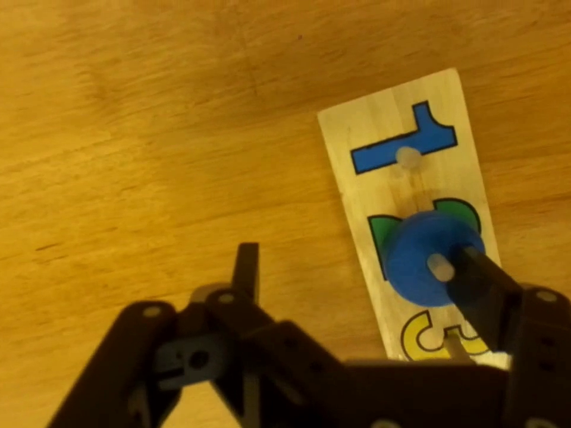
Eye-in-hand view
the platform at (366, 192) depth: 18 cm
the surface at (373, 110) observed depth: 18 cm
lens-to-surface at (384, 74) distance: 17 cm
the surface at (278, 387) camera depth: 8 cm
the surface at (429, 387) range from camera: 9 cm
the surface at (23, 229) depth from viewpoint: 20 cm
